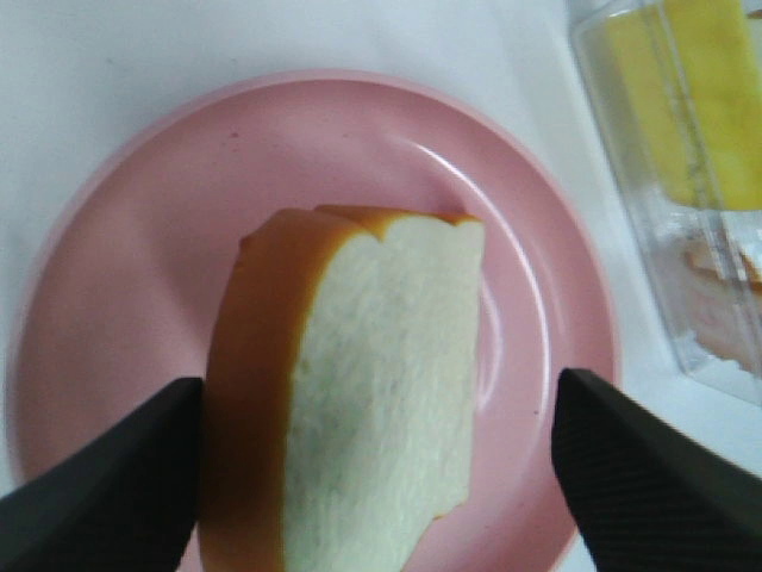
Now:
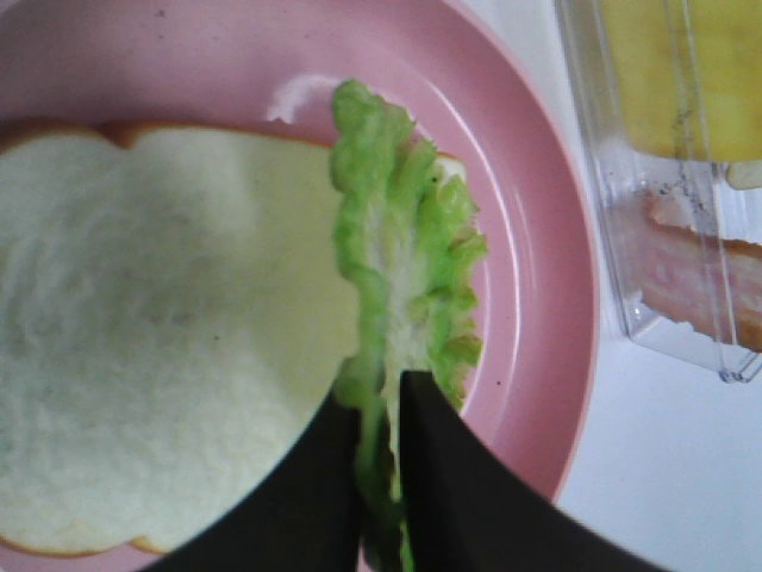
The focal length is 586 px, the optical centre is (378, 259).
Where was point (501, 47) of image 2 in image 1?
[500, 133]
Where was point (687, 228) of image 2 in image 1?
[715, 271]
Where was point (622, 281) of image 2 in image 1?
[671, 321]
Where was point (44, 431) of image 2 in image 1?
hidden
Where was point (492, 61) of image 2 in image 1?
[494, 144]
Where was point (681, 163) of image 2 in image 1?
[700, 212]
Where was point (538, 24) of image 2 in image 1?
[563, 96]
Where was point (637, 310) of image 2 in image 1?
[691, 348]
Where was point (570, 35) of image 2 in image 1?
[597, 101]
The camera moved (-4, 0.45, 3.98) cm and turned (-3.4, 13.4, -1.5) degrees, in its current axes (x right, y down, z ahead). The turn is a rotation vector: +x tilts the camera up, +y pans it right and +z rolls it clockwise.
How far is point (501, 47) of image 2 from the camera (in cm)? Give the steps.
Same point in image 1: (500, 133)
Lens distortion: small
With the camera's turn undone = (500, 133) rotated by (3.4, -13.4, 1.5) degrees = (366, 101)
Shift in x = 366 - 501 = -135 px
Pixels from centre = 366 - 378 = -12 px
Depth = (focal length * move right - pixels from centre * move ahead) / shift = (586 * (-4) - (-12) * 3.98) / (-135) = (-2344 - (-47.76)) / (-135) = -2296.24 / (-135) = 17.0 cm
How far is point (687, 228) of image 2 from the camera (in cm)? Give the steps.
Same point in image 1: (715, 271)
Lens distortion: small
With the camera's turn undone = (715, 271) rotated by (3.4, -13.4, 1.5) degrees = (552, 243)
Shift in x = 552 - 687 = -135 px
Pixels from centre = 552 - 378 = 174 px
Depth = (focal length * move right - pixels from centre * move ahead) / shift = (586 * (-4) - 174 * 3.98) / (-135) = (-2344 - 692.52) / (-135) = -3036.52 / (-135) = 22.5 cm
